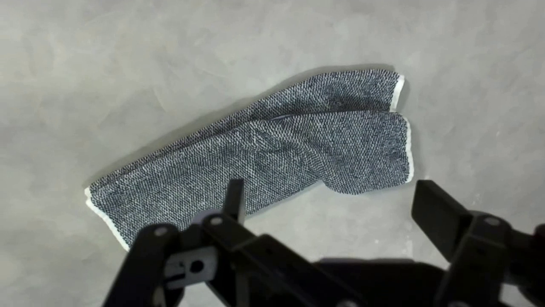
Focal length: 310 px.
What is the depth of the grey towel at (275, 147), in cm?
37.7
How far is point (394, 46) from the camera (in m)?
0.385
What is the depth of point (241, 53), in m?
0.362
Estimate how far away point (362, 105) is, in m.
0.393
